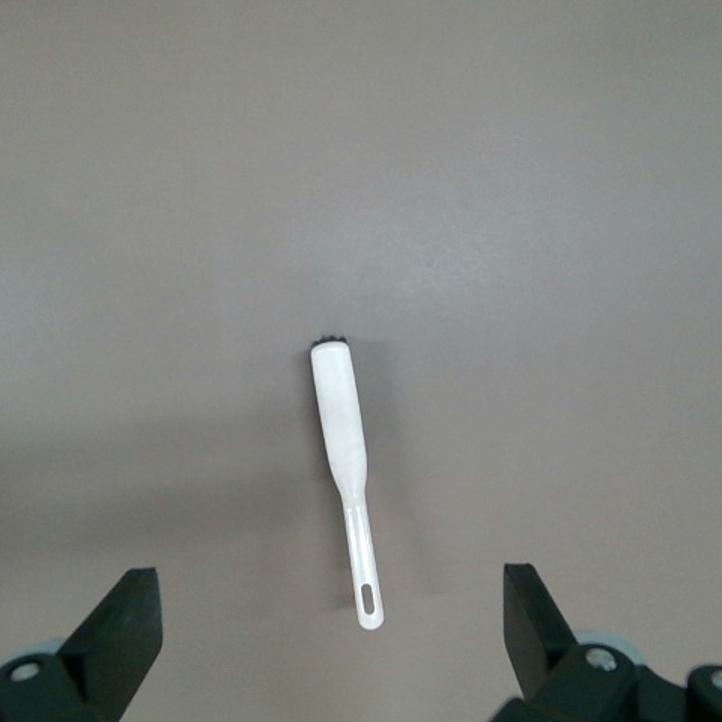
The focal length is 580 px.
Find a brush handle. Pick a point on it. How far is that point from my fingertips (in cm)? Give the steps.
Where the fingertips would meet: at (332, 575), depth ≈ 16.4 cm
Brush handle: at (355, 515), depth ≈ 58.6 cm
Ahead = object depth − fingertip depth = 58.6 − 16.4 = 42.2 cm
Right of the fingertips ≈ -0.4 cm
Down from the fingertips ≈ 9.3 cm
Distance = √(ahead² + right² + down²) = √(42.2² + (-0.4)² + 9.3²) = 43.2 cm
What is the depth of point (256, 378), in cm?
61.1
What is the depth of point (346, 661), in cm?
64.1
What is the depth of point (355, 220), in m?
0.60
